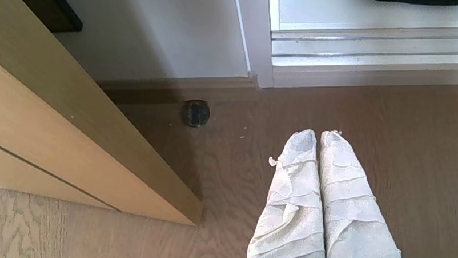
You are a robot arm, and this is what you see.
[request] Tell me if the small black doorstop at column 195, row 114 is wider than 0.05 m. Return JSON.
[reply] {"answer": true}
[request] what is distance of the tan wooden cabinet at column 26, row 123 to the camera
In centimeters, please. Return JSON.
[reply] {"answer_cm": 31.1}
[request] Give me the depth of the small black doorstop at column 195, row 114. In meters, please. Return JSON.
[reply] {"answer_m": 0.806}
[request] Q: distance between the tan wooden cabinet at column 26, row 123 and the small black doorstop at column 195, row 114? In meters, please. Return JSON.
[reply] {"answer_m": 0.502}
